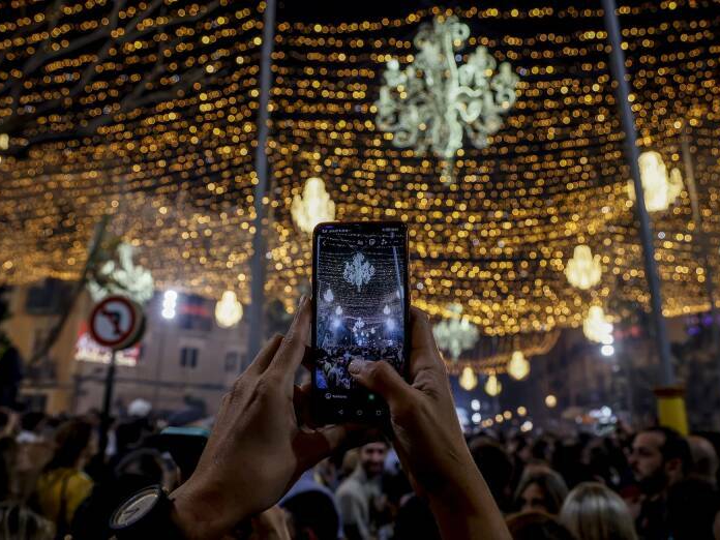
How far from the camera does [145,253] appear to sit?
23.4 m

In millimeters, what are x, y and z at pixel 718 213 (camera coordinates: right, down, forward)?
(10379, -1633, 17880)

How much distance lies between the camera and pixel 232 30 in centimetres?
1189

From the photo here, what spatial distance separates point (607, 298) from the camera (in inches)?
961

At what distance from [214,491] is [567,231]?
17.9m

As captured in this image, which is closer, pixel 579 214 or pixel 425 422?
pixel 425 422

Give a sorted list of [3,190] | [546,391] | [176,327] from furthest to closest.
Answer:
[546,391] > [176,327] > [3,190]

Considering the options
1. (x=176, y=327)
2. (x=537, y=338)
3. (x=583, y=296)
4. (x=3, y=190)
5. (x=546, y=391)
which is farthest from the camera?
(x=546, y=391)

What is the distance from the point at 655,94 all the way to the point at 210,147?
999 centimetres

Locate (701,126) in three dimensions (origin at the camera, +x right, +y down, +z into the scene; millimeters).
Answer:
(7617, -3193, 13751)

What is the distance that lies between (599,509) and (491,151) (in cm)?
1185

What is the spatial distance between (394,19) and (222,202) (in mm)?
8844

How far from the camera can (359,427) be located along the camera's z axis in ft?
4.23

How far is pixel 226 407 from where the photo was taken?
1.15 metres

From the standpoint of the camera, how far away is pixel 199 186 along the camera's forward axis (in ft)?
58.3

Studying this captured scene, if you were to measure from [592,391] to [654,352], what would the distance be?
39.1ft

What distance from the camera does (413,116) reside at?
8927 mm

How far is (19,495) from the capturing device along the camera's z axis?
13.9 feet

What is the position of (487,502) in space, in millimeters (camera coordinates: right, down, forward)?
(215, 391, 1033)

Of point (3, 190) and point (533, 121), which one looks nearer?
point (533, 121)

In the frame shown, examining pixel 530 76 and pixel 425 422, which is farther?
pixel 530 76

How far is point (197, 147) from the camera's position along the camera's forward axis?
15.2 m

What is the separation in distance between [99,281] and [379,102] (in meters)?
12.9
